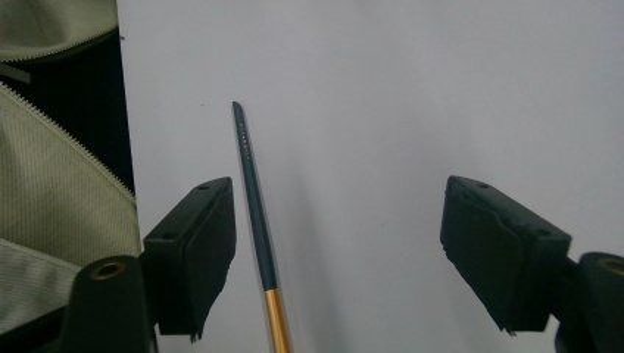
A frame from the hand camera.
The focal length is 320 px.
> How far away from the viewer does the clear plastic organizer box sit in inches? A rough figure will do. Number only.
Not in this picture.
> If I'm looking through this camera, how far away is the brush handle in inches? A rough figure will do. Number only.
7
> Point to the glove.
Can't see any glove.
